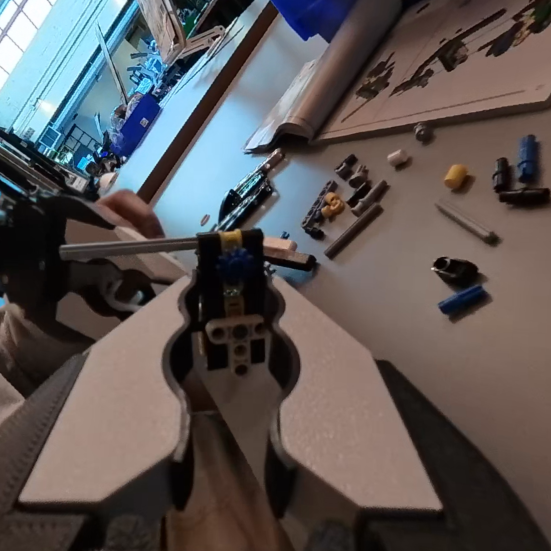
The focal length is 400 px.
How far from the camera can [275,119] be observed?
1.543 ft

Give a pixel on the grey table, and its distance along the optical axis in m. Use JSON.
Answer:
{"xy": [531, 403], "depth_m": 0.122}

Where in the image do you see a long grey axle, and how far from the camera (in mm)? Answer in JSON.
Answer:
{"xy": [127, 246], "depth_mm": 161}

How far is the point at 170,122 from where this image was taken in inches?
47.60

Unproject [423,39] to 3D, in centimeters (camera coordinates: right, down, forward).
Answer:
(9.8, -15.9, 30.5)

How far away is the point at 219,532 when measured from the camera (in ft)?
0.685

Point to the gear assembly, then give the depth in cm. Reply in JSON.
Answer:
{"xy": [236, 330], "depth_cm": 14.8}

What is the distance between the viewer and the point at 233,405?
0.226m

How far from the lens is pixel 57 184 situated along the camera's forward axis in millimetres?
1561

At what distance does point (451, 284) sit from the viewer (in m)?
0.168

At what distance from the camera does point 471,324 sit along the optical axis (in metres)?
0.151

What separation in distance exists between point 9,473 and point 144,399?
0.026 meters

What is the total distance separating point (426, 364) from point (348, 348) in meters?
0.070

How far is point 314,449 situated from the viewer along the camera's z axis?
0.232ft

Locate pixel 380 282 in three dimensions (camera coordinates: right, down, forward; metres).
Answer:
(0.048, 0.005, 0.198)
